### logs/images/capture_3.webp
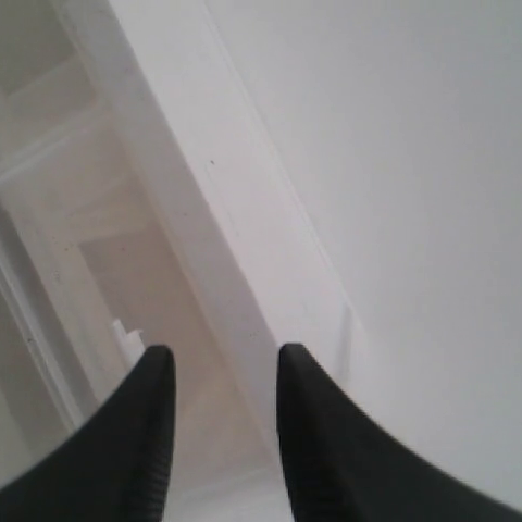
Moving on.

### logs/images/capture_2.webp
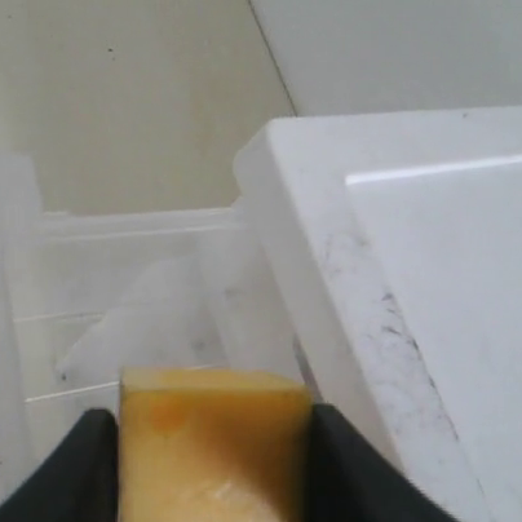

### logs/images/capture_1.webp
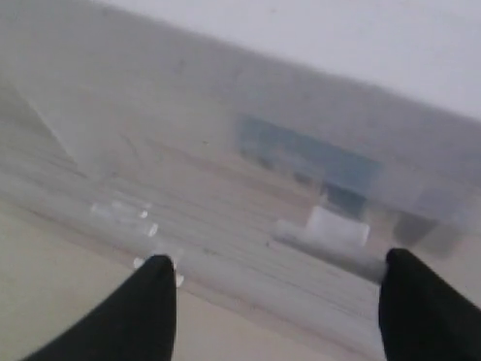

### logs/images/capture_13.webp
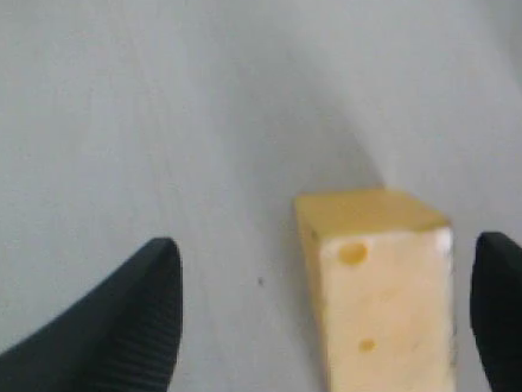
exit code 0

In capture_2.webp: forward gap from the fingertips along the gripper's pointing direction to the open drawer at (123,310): 26 cm.
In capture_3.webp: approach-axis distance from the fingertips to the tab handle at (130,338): 8 cm.
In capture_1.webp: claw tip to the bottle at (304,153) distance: 4 cm.
